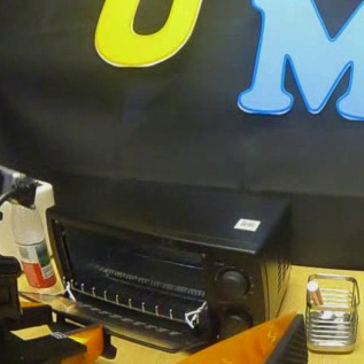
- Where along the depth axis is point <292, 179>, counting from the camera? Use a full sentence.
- Point <292, 179> appears at a camera distance of 71.2 centimetres.
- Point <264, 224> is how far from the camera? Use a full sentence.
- In camera coordinates, point <264, 224> has a depth of 49.4 centimetres.
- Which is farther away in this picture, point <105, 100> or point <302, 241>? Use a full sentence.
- Measured from the camera, the farther of point <105, 100> and point <302, 241> is point <105, 100>.
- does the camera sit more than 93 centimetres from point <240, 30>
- no
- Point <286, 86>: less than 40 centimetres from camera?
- no
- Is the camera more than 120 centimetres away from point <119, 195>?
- no
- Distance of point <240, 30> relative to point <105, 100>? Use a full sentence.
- From point <105, 100> to point <240, 30> it is 37.2 centimetres.
